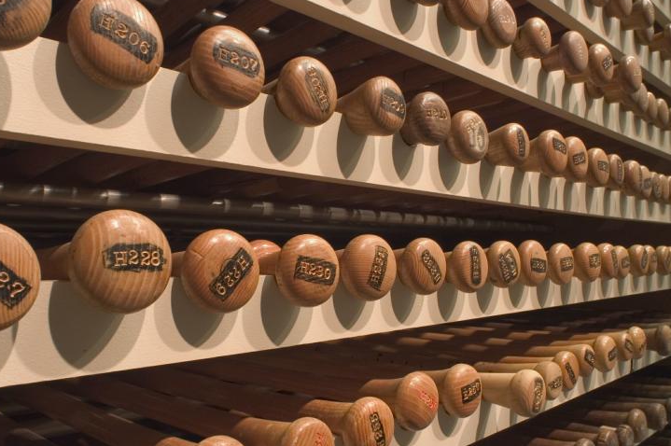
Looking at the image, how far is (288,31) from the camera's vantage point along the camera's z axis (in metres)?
0.71

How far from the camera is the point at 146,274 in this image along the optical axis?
0.36 metres

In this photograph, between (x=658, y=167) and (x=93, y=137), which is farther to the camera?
(x=658, y=167)

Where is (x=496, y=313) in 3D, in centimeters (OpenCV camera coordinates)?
(20, 11, 76)

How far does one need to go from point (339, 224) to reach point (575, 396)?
44cm

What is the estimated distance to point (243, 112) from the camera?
0.48 m

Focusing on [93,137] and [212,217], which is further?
[212,217]

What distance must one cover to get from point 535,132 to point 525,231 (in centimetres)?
24

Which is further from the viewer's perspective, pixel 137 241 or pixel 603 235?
pixel 603 235

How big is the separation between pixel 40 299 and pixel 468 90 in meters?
0.75

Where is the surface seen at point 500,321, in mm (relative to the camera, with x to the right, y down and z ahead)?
(333, 199, 1227)

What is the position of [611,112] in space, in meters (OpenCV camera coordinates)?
(0.46, -0.18, 1.04)

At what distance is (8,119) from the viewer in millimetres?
354

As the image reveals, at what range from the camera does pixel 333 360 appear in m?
0.77

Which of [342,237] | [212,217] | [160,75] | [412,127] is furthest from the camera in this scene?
[342,237]

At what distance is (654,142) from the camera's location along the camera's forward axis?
121cm

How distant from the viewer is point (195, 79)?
1.40ft

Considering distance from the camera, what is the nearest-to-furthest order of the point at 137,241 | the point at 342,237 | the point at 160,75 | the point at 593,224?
the point at 137,241 → the point at 160,75 → the point at 342,237 → the point at 593,224

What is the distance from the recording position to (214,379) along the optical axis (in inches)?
26.3

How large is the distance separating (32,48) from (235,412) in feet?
1.18

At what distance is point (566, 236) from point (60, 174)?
44.8 inches

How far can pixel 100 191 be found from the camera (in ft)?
1.94

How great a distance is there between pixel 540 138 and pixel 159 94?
54cm
